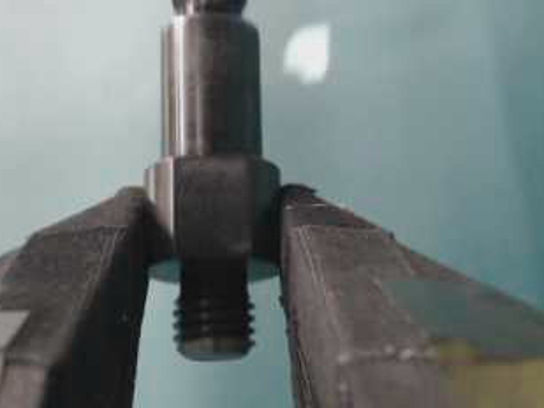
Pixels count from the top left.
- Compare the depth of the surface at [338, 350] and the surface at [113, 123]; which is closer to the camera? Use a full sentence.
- Of the surface at [338, 350] and the surface at [113, 123], the shallower in depth is the surface at [338, 350].
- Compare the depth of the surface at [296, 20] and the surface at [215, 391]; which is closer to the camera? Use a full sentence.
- Of the surface at [296, 20] and the surface at [215, 391], the shallower in depth is the surface at [215, 391].
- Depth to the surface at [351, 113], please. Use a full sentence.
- From the lens, the surface at [351, 113] is about 29.2 cm away.
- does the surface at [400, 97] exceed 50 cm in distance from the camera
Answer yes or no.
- No
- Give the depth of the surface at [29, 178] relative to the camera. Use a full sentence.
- The picture puts the surface at [29, 178] at a depth of 29.2 cm.
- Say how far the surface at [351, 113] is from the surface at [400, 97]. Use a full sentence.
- The estimated distance from the surface at [400, 97] to the surface at [351, 113] is 1.3 cm.
